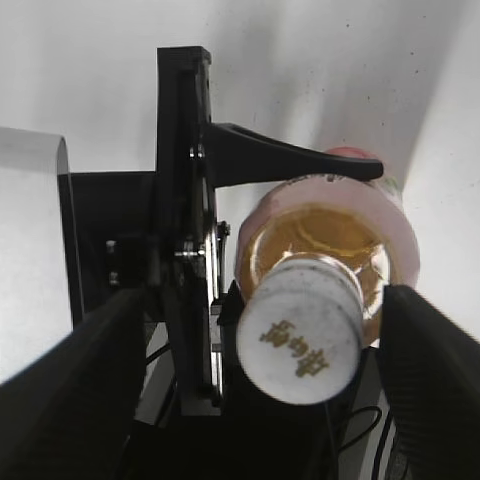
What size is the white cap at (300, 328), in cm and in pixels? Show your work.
Physical span ≈ 3.3 cm
Edge pixels: (300, 258), (300, 404)
Span in the image = 404 - 258 = 146 px
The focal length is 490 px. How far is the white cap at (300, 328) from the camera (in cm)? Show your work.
Depth = focal length * physical span / span in the image = 490 * 3.3 / 146 = 11.1 cm
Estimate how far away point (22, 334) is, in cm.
12.9
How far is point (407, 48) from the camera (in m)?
0.27
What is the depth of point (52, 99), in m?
0.33
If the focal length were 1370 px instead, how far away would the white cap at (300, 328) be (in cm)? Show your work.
Depth = focal length * physical span / span in the image = 1370 * 3.3 / 146 = 31.0 cm
